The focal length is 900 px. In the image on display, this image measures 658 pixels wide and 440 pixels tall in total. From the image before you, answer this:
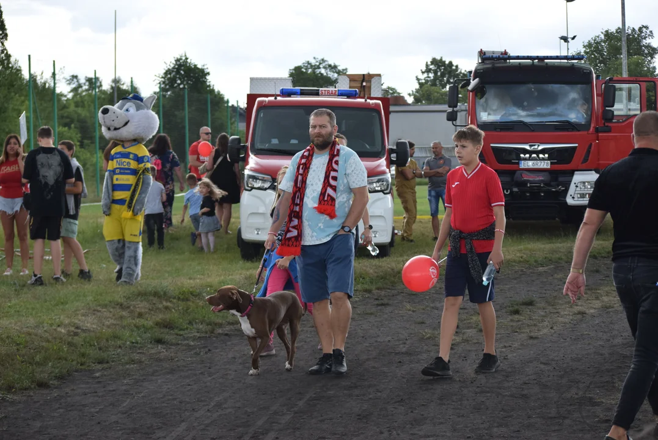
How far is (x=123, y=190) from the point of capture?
35.0 ft

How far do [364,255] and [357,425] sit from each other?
9.70 meters

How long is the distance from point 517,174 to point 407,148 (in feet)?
12.6

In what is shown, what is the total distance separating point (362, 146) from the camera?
554 inches

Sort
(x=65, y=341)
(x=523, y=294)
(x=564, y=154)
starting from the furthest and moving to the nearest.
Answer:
(x=564, y=154)
(x=523, y=294)
(x=65, y=341)

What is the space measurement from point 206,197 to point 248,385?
8.67 m

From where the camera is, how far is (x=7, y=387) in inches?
256

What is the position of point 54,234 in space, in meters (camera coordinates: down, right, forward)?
(0.18, -3.48, 11.38)

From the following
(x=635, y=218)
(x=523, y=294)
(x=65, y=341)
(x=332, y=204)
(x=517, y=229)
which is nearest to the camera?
(x=635, y=218)

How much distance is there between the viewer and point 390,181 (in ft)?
45.6

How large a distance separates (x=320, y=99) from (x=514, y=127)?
172 inches

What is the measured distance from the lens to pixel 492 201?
22.0 feet

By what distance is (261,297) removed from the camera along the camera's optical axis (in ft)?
24.0

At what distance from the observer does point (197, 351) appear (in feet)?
26.0

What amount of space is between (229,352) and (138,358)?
2.58ft

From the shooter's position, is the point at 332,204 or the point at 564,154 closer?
the point at 332,204

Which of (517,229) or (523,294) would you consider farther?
(517,229)

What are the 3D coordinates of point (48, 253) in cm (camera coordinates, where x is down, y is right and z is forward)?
(57, -469, 1501)

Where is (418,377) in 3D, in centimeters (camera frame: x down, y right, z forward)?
(118, 67, 671)

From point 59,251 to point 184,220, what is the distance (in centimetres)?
871

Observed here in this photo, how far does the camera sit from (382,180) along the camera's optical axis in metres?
13.7

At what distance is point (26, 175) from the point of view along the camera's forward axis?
11.2m

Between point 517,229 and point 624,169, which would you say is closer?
point 624,169
